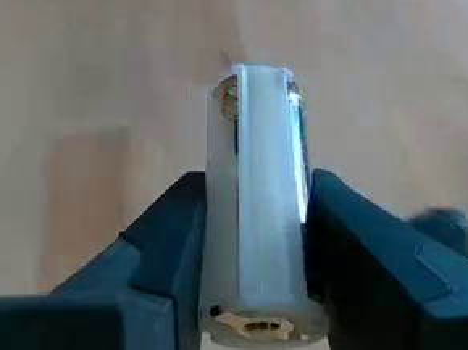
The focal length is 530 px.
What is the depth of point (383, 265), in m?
0.068
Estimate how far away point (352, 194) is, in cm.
9.4
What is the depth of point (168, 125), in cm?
21.4
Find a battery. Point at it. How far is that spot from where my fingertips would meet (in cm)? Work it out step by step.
Where the fingertips would meet: at (267, 196), depth: about 10.9 cm
Battery: at (257, 200), depth: about 8.9 cm
Ahead = object depth - fingertip depth = 8.9 - 10.9 = -2.0 cm
Right of the fingertips: about -0.4 cm
Down from the fingertips: about -0.3 cm
Distance = sqrt(ahead^2 + right^2 + down^2) = sqrt((-2.0)^2 + (-0.4)^2 + (-0.3)^2) = 2.1 cm
